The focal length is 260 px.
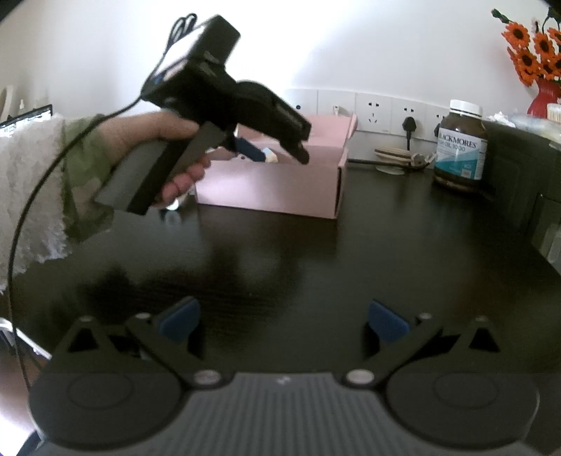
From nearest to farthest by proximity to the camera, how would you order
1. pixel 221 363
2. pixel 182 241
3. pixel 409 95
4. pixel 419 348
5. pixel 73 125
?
pixel 419 348
pixel 221 363
pixel 73 125
pixel 182 241
pixel 409 95

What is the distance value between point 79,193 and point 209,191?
160 millimetres

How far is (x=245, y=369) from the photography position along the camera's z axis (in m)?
0.119

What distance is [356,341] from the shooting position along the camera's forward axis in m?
0.135

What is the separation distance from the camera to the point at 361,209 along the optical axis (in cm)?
30.1

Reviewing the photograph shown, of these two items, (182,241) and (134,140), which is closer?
(134,140)

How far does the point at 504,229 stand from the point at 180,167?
40.1 centimetres

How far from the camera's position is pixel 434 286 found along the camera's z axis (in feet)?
0.571

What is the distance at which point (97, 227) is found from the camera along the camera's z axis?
0.609ft

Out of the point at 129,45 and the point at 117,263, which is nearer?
the point at 117,263

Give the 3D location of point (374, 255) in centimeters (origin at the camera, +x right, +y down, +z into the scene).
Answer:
(7.9, 1.4, 21.2)

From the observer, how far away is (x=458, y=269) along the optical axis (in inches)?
7.51

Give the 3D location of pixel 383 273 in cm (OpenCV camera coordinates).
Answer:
(7.9, 2.6, 19.1)

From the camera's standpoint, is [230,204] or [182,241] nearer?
[182,241]

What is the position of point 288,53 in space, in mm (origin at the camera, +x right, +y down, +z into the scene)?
(14, -420, 478)

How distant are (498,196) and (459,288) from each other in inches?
12.83

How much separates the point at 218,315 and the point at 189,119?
16.2 cm

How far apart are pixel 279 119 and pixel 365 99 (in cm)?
39.9

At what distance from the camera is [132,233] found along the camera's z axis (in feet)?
0.809

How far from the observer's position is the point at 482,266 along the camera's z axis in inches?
7.56

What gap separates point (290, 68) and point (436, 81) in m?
0.344

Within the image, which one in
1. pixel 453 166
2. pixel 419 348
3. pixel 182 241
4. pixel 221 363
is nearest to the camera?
pixel 419 348

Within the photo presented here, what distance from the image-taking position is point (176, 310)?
0.105m
